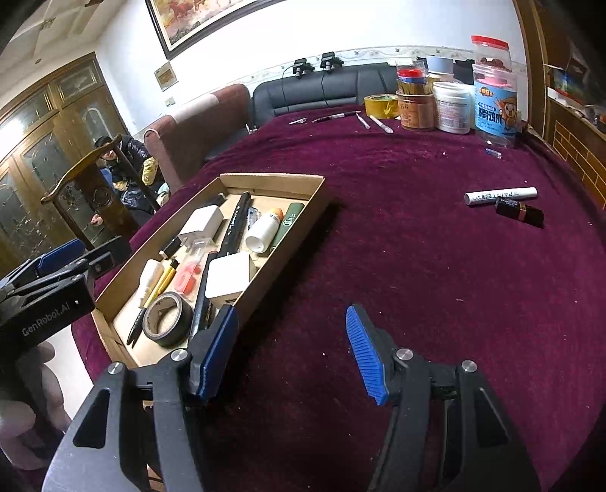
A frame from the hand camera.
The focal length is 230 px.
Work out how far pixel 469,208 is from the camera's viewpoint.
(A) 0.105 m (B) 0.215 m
(B) 0.215 m
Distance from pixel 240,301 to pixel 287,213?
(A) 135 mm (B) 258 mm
(A) 135 mm
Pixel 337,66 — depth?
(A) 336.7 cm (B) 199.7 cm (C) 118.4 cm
(C) 118.4 cm
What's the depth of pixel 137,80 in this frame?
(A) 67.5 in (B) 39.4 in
(A) 67.5 in
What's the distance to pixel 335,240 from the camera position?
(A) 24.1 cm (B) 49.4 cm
(A) 24.1 cm
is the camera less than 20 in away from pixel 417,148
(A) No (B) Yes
(B) Yes
